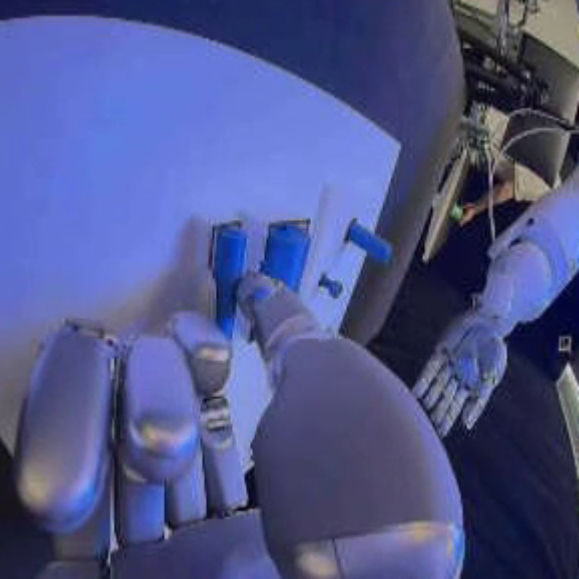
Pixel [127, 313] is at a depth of 11 cm.
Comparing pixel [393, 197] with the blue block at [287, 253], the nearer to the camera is the blue block at [287, 253].
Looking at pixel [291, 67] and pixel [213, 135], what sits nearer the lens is pixel [213, 135].
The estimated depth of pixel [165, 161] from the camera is 10 cm.
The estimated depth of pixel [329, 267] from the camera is 27 cm.
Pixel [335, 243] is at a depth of 26 cm.
